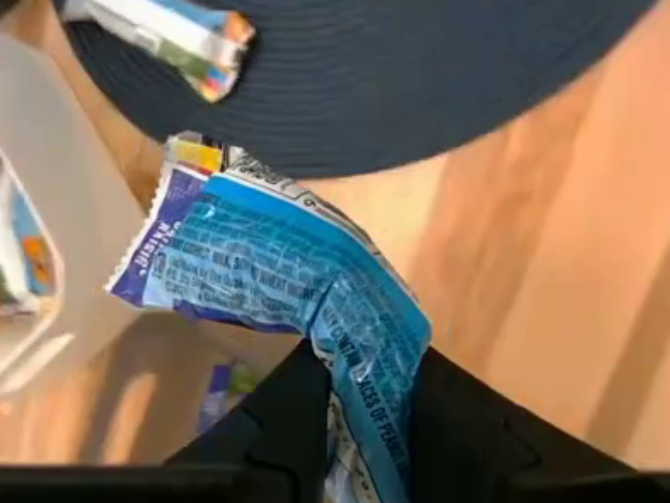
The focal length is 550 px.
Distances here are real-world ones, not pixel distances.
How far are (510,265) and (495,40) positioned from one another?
9.3cm

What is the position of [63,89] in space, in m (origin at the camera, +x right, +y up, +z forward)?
(-0.154, 0.092, 0.308)

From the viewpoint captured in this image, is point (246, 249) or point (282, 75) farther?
point (282, 75)

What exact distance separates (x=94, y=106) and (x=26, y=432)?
0.210 m

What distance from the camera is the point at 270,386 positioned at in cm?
8.0

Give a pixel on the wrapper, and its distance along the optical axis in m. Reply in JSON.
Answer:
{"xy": [365, 374], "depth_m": 0.089}

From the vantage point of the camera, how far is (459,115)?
9.29 inches

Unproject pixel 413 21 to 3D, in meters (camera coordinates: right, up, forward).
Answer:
(0.034, 0.100, 0.243)

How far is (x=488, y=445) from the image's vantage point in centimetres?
6.4

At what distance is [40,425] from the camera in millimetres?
336

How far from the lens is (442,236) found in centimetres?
24.1

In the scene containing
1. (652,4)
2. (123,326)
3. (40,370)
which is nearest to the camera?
(652,4)

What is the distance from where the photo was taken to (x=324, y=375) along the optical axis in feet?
0.282

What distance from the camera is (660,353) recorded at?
21.0 cm

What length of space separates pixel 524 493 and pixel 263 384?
0.041 meters

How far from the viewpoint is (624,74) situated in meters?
0.215

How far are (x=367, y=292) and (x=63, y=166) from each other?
22.0 cm

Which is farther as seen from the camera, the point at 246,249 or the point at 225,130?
the point at 225,130

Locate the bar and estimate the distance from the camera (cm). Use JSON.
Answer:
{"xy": [251, 254], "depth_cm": 9.9}
